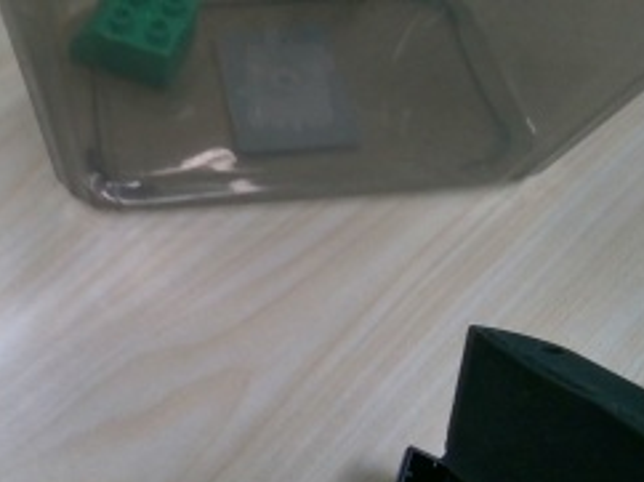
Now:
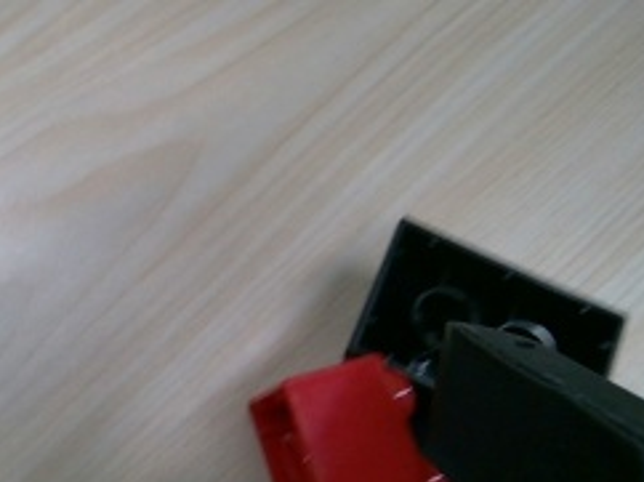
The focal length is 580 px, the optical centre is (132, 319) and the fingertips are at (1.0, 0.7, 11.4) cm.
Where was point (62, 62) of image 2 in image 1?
[142, 304]
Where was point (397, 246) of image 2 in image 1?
[408, 468]
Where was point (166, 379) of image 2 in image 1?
out of view
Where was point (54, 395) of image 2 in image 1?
out of view
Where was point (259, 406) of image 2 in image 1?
out of view
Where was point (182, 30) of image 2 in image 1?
[232, 276]
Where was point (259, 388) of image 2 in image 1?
out of view
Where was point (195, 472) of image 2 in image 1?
out of view
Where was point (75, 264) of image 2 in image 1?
[160, 469]
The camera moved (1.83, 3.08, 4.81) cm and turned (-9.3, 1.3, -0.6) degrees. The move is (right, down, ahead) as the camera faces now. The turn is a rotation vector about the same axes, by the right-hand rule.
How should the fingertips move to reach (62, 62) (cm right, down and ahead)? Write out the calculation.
In image 1: (142, 304)
Lens distortion: small
With the camera's turn undone = (142, 304) rotated by (9.3, -1.3, 0.6) degrees = (130, 209)
Parallax in y = 209 - 62 = 147 px
Pixels from centre = 209 - 319 = -110 px
Depth = (focal length × move down - pixels from centre × move ahead) / parallax = (580 × 3.08 - (-110) × 4.81) / 147 = (1786.4 - (-529.1)) / 147 = 2315.5 / 147 = 15.8 cm
Right of the camera = (x - centre x) × depth / focal length = (62 - 132) × 15.8 / 580 = -1.9 cm
Down from the camera = (y - centre y) × depth / focal length = (62 - 319) × 15.8 / 580 = -7.0 cm
From the fingertips = (right, down, depth) - fingertips = (-1.9, -7.0, 15.8) - (1.0, 0.7, 11.4) = (-2.9, -7.7, 4.4) cm
Between the fingers? no
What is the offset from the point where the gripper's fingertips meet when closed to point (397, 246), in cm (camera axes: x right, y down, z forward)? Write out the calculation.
In image 1: (408, 468)
Lens distortion: small
With the camera's turn undone = (408, 468) rotated by (9.3, -1.3, 0.6) degrees = (384, 373)
Parallax in y = 373 - 246 = 127 px
Pixels from centre = 373 - 319 = 54 px
Depth = (focal length × move down - pixels from centre × move ahead) / parallax = (580 × 3.08 - 54 × 4.81) / 127 = (1786.4 - 259.74) / 127 = 1526.66 / 127 = 12.0 cm
Right of the camera = (x - centre x) × depth / focal length = (397 - 132) × 12.0 / 580 = 5.5 cm
Down from the camera = (y - centre y) × depth / focal length = (246 - 319) × 12.0 / 580 = -1.5 cm
From the fingertips = (right, down, depth) - fingertips = (5.5, -1.5, 12.0) - (1.0, 0.7, 11.4) = (4.5, -2.2, 0.6) cm
Between the fingers? no
